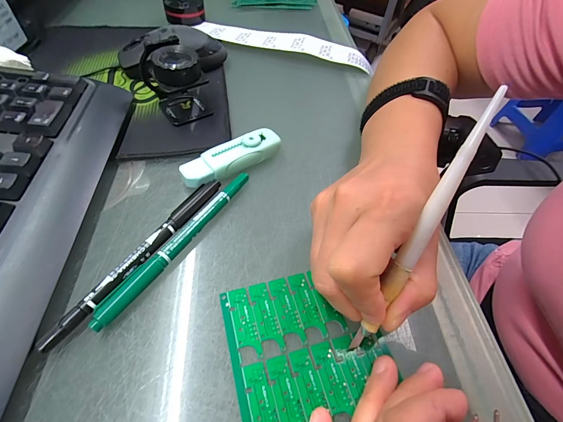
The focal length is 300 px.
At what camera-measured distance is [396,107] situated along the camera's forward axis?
0.231 meters

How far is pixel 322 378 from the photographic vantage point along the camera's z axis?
0.159 m

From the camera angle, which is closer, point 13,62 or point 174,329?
point 174,329

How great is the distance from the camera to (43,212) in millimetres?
187

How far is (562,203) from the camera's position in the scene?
8.35 inches

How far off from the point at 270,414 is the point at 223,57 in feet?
1.133

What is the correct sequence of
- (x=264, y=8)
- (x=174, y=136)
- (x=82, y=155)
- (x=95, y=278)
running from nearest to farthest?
(x=95, y=278) < (x=82, y=155) < (x=174, y=136) < (x=264, y=8)

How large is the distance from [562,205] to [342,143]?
0.170 meters

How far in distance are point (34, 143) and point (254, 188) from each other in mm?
157

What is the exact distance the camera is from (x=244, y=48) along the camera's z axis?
37.6 cm

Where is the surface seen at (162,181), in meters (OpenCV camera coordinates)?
(-0.095, -0.024, 0.237)

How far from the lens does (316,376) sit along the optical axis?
159mm

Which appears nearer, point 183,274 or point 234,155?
point 183,274

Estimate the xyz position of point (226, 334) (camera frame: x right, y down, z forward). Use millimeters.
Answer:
(-31, 70, 169)

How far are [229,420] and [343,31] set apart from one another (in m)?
0.473

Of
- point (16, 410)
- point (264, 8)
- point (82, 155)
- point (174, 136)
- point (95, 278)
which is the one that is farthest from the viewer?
point (264, 8)

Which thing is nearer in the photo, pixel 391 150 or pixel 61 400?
pixel 61 400

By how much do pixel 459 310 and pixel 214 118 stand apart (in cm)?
25.6

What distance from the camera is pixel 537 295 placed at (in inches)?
8.61

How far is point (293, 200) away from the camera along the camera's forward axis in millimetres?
235

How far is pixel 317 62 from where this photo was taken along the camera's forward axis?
0.366m

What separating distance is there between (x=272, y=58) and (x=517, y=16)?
9.56 inches

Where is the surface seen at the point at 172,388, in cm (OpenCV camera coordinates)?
(-5.5, 9.1, 15.1)
